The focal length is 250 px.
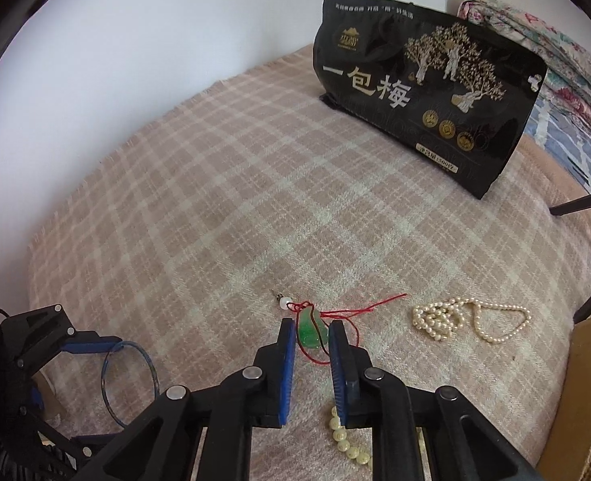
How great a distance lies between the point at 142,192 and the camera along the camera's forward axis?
0.240 metres

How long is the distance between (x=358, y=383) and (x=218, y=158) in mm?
242

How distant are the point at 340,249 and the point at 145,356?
0.561 feet

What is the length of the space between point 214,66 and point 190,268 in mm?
373

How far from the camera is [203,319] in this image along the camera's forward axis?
0.523 feet

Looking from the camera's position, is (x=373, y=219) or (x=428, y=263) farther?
(x=373, y=219)

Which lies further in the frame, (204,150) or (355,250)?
(204,150)

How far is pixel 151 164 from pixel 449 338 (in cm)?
35.0

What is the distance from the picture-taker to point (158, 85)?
302 millimetres

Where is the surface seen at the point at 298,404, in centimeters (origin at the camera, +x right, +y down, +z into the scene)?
(0.1, 9.7, 12.4)

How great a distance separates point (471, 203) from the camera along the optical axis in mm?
183

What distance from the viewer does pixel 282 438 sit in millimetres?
113

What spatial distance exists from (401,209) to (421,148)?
0.077 metres

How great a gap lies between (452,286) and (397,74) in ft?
0.652

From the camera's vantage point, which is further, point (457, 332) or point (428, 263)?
point (428, 263)

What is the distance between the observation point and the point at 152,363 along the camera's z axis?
0.482 ft

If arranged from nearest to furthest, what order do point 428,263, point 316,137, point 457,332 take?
point 457,332 < point 428,263 < point 316,137

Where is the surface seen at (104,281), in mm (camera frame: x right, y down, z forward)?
(-191, 36, 190)

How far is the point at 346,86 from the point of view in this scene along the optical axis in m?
0.240

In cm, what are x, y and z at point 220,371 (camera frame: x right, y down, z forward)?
(-5.0, 8.4, 14.0)

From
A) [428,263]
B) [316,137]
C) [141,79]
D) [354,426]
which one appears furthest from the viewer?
[141,79]

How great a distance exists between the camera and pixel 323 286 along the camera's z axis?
0.162m

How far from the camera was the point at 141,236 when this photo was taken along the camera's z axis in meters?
0.208
